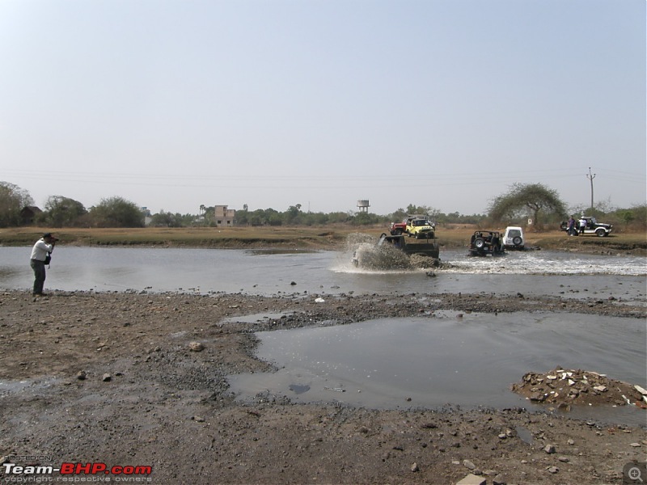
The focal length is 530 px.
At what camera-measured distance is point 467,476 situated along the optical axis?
4.80 meters

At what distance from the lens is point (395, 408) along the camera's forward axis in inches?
266

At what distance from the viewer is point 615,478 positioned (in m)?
4.77

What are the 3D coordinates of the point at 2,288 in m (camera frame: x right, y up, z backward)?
(-11.75, -1.67, -19.47)

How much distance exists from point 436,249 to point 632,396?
21.3m

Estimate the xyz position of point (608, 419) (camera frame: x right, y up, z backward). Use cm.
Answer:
(343, -213, -640)

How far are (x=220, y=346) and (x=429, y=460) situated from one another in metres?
5.36

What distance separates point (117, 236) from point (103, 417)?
5212 cm

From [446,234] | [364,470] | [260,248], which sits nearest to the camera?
[364,470]

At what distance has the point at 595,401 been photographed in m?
6.87

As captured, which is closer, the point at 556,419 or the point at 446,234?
the point at 556,419

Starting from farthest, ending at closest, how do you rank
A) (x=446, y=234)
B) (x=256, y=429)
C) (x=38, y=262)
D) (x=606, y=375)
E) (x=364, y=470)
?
(x=446, y=234) > (x=38, y=262) > (x=606, y=375) > (x=256, y=429) > (x=364, y=470)

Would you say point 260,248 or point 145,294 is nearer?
point 145,294

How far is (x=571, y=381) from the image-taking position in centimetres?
723

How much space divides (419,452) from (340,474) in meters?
0.94

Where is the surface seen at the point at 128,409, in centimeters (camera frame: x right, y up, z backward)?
(-237, -203, -646)

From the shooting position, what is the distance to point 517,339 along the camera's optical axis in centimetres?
1077

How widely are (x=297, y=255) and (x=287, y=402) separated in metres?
31.2

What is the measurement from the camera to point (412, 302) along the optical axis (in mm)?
15383

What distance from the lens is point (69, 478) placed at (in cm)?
482

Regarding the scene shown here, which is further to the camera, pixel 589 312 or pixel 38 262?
pixel 38 262

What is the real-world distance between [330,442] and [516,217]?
2657 inches

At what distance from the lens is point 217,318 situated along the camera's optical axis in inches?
489
